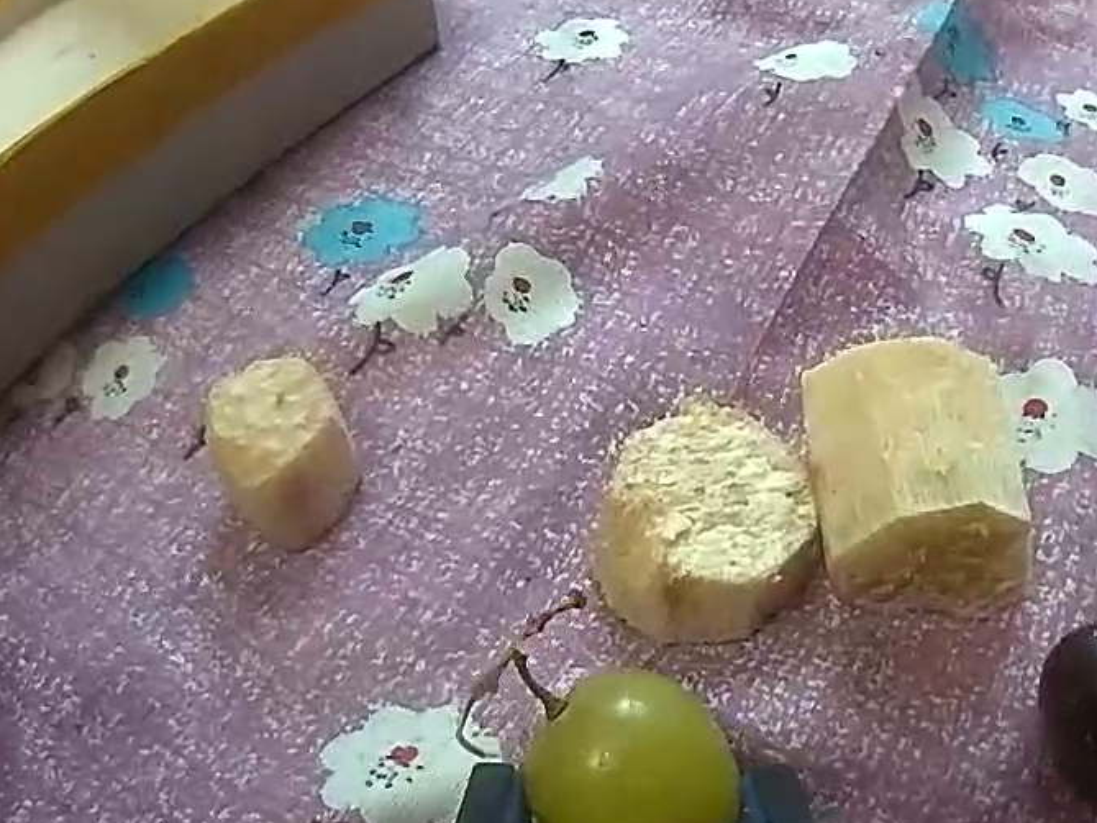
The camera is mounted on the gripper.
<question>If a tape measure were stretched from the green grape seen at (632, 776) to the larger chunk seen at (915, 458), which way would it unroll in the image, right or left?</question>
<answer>Right</answer>
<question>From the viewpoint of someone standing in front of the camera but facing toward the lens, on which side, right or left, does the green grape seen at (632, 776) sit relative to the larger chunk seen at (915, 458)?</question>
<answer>Right</answer>
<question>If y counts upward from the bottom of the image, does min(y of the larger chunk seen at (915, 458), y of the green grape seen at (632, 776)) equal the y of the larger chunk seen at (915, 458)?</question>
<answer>No</answer>
